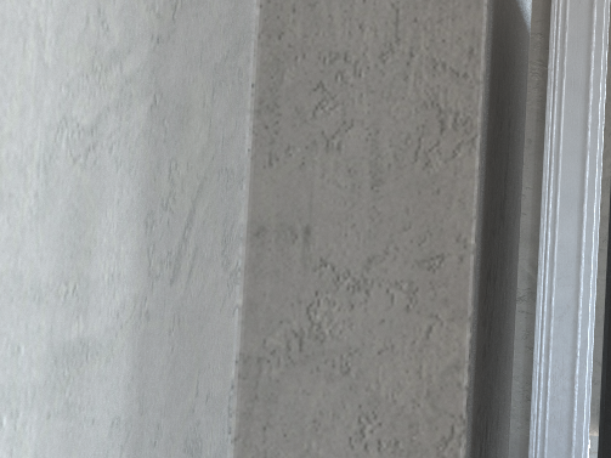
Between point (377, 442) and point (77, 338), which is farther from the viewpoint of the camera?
point (377, 442)

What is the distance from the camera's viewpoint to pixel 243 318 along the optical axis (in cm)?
92

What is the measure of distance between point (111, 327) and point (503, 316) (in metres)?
0.56

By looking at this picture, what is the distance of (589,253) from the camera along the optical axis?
376cm

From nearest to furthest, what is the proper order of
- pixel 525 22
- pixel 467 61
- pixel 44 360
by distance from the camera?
pixel 44 360, pixel 467 61, pixel 525 22

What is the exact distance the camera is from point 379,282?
891 mm

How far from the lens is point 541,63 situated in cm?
383

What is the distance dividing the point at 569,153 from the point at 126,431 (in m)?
3.25

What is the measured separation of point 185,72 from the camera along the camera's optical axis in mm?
784

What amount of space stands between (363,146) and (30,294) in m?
0.36

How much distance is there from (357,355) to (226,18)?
292 millimetres

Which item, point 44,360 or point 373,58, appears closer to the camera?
point 44,360

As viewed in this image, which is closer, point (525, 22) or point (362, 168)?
point (362, 168)

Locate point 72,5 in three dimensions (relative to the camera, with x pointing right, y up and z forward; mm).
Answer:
(-130, 126, 623)

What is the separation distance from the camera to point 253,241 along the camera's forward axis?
92 cm

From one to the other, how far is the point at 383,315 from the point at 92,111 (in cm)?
33

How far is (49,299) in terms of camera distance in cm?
62

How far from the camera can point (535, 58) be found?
3.83 metres

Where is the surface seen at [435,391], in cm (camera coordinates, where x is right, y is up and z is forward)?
(11, -13, 88)

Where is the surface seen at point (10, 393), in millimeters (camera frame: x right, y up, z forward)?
(-151, -85, 590)

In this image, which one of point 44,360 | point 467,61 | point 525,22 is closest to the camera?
point 44,360

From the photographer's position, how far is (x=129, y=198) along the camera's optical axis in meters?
0.71

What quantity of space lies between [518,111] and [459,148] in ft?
1.13
